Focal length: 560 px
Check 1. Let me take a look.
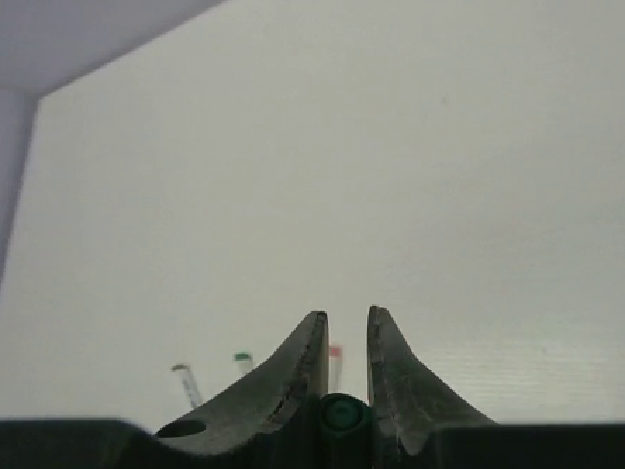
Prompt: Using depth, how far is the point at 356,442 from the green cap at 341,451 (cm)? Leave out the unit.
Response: 0.4

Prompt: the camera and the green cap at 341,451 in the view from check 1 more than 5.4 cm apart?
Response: yes

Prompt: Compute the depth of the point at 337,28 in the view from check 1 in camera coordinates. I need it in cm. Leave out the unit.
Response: 48.7

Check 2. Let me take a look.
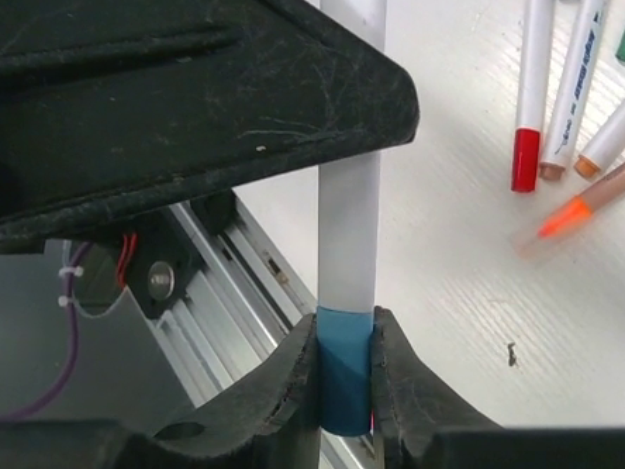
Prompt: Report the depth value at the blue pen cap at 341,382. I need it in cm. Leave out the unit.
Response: 12.0

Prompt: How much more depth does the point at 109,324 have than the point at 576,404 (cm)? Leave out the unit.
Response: 23.5

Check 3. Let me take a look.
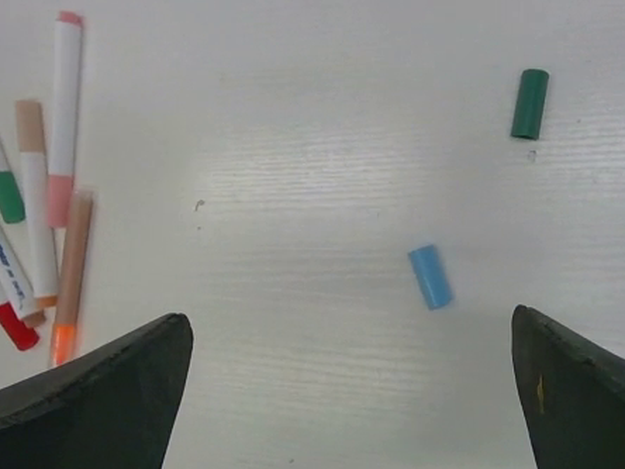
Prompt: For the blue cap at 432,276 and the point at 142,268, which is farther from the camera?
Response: point at 142,268

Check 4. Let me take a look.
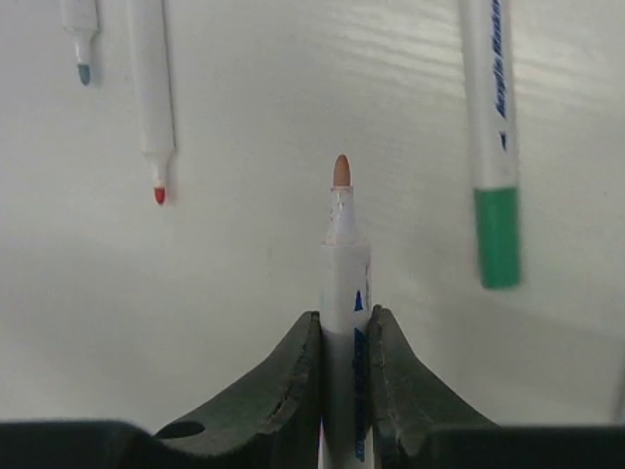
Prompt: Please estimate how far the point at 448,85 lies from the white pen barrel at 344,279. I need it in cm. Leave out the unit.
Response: 7.7

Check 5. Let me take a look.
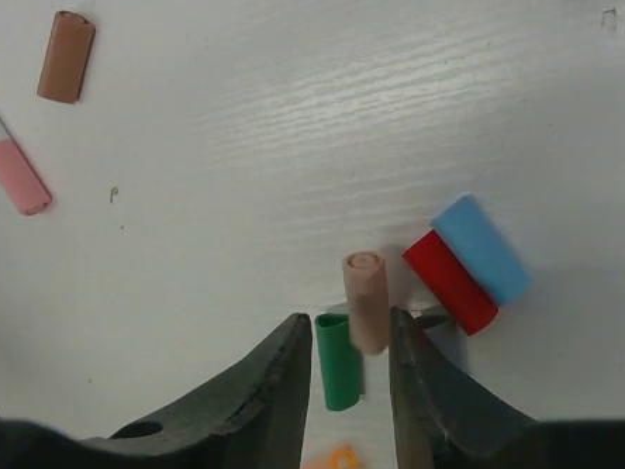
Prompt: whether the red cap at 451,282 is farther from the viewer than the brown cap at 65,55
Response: no

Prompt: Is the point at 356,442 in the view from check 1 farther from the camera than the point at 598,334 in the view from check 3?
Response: no

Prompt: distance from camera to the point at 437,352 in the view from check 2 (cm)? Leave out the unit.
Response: 29.6

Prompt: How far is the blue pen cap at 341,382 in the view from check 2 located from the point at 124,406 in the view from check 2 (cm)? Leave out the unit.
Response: 39.2

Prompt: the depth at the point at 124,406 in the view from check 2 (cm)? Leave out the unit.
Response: 46.2

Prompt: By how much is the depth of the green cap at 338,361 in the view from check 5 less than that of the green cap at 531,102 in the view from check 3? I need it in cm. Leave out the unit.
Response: 7.0

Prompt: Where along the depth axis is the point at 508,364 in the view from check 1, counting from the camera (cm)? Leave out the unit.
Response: 31.2

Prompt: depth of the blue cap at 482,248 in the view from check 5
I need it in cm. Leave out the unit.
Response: 14.5

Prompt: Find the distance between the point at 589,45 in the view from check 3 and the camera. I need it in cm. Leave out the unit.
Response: 24.3

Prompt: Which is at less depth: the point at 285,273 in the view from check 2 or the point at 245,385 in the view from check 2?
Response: point at 245,385 in the view from check 2

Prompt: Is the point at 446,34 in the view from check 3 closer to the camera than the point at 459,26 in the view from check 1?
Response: yes

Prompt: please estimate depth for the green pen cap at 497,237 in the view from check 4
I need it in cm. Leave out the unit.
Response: 16.2

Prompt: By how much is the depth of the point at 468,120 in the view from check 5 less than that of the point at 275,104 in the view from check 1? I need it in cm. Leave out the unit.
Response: 36.2

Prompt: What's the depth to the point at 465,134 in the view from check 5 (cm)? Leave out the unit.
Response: 14.9

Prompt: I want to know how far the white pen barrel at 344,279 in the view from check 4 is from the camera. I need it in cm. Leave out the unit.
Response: 12.8

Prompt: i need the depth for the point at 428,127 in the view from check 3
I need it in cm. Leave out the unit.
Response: 26.9

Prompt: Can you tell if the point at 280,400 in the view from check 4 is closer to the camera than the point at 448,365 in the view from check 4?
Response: yes

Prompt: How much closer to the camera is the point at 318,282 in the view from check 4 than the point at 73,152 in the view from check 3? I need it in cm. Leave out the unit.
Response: 13.9

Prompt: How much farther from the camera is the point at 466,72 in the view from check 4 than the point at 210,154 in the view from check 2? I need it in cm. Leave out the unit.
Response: 7.0

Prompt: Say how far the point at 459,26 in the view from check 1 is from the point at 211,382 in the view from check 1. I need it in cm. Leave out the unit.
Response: 33.9

